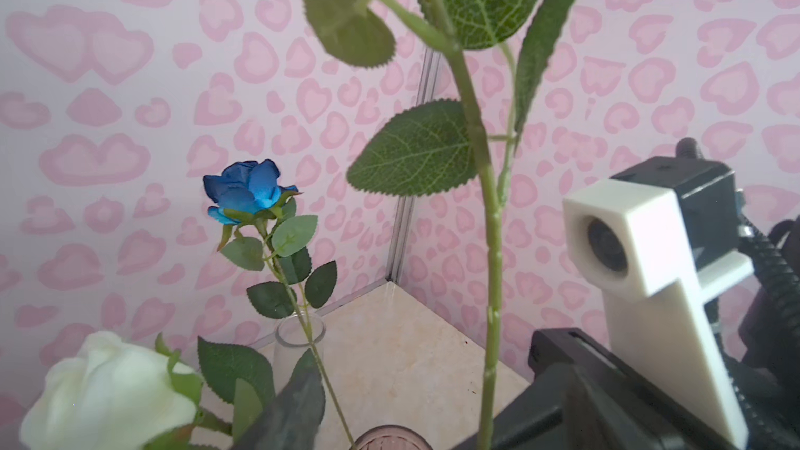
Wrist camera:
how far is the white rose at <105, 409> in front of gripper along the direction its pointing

That'd be 0.029 m.

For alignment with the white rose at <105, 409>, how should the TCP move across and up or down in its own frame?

Shift 0.133 m left and 0.052 m down.

